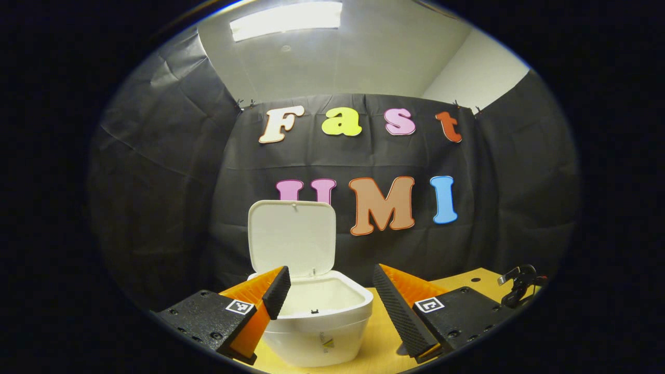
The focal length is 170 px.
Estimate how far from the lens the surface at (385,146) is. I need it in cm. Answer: 83.0 cm
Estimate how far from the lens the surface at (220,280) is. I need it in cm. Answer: 66.6 cm
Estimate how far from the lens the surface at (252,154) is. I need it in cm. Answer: 84.7 cm
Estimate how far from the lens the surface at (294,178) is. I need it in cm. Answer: 81.4 cm
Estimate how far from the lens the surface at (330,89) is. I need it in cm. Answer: 170.0 cm
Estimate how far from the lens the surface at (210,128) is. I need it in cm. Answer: 62.5 cm
